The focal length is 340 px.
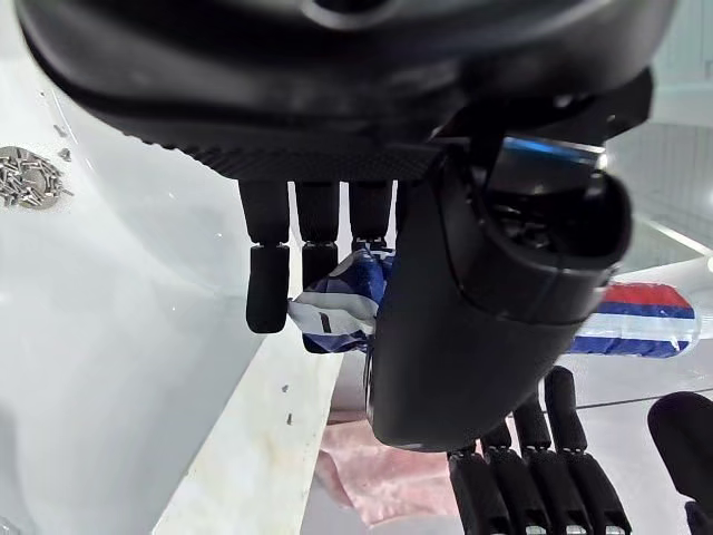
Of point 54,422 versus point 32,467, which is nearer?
point 32,467

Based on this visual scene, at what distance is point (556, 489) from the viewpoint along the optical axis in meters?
0.159

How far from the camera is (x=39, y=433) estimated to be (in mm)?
243

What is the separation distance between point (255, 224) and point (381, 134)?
0.102 meters

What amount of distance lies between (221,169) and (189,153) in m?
0.015

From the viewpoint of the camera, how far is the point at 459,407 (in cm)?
7.2

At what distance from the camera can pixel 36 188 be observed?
12.34 inches

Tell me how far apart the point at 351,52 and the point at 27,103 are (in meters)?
0.439

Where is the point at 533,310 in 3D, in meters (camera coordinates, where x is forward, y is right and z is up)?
(0.052, 0.025, -0.005)

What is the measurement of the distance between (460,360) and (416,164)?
0.038 metres

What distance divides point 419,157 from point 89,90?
50mm

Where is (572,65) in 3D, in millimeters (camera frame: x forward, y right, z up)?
(41, 25, 26)

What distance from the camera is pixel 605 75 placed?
4.3cm

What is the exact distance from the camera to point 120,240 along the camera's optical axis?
1.223 ft

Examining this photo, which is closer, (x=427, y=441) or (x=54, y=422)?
(x=427, y=441)

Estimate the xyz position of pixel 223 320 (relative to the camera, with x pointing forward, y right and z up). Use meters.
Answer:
(0.415, -0.182, -0.049)

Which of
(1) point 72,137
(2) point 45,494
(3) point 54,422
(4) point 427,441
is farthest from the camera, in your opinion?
(1) point 72,137

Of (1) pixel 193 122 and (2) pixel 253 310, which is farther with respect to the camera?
(2) pixel 253 310

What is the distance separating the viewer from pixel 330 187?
0.130m

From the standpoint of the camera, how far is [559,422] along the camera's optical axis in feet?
0.616

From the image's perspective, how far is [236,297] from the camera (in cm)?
42.3

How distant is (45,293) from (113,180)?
13.1 centimetres

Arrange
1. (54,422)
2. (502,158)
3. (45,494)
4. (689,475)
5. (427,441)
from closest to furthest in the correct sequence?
1. (502,158)
2. (427,441)
3. (689,475)
4. (45,494)
5. (54,422)
